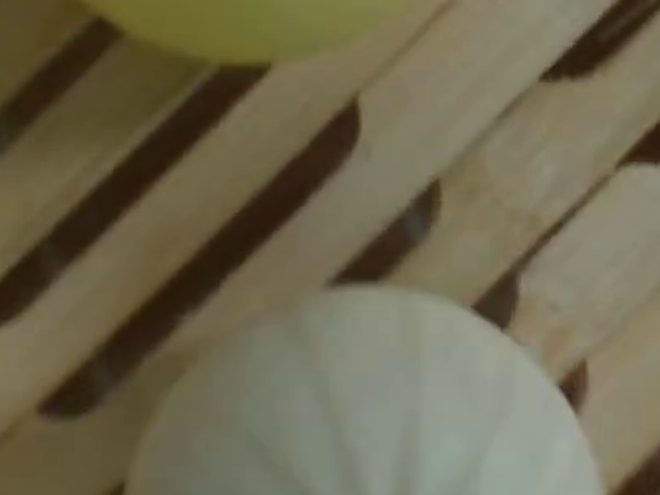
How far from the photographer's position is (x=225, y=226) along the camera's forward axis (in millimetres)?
175

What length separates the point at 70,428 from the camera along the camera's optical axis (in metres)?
0.17

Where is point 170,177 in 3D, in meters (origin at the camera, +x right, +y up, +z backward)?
(-0.018, 0.008, -0.174)

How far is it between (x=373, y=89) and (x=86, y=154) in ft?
0.11

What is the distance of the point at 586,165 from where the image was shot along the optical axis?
0.18m

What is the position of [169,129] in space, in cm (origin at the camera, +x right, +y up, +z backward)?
(-1.8, 1.4, -17.3)

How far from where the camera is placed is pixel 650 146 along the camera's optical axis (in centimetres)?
17.7

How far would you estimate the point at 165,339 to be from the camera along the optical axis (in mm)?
174

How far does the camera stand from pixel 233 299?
0.571 feet

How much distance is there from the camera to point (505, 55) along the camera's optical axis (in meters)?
0.17

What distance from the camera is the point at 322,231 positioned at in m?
0.17

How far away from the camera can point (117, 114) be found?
173 millimetres

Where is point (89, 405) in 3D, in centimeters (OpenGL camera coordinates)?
(-2.7, -1.8, -17.4)
